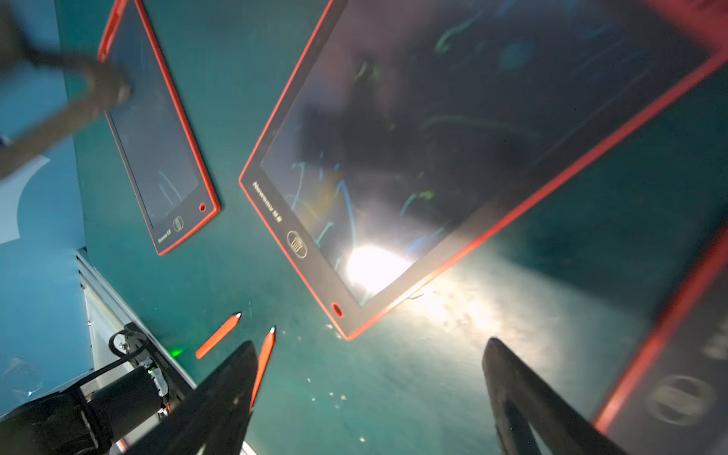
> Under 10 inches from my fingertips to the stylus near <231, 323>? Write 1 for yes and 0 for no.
1
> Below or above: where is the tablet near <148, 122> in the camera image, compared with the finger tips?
above
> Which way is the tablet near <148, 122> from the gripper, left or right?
left
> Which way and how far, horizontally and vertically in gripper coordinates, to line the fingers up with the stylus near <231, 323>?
left: 136 millimetres, down: 112 millimetres
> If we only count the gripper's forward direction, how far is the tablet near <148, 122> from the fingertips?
approximately 209 millimetres
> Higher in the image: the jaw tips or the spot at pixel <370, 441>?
the jaw tips
